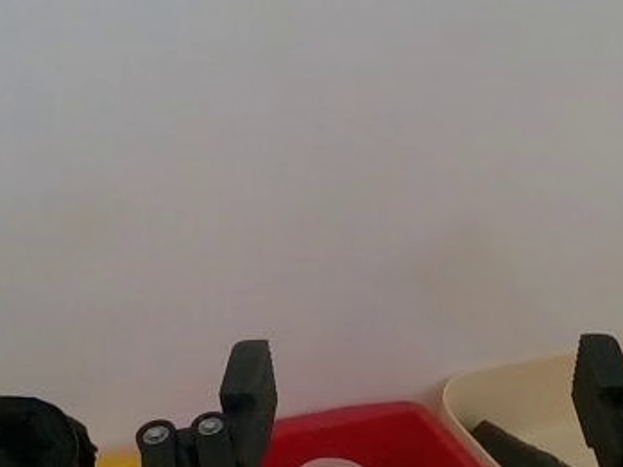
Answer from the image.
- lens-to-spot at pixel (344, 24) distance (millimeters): 350
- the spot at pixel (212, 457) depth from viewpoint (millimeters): 145
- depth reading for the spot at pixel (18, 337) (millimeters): 326
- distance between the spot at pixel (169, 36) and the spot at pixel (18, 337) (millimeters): 147
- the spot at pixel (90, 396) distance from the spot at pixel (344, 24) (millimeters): 219
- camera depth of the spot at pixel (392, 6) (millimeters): 359
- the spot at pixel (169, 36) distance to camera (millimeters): 313
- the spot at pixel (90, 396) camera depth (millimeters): 355
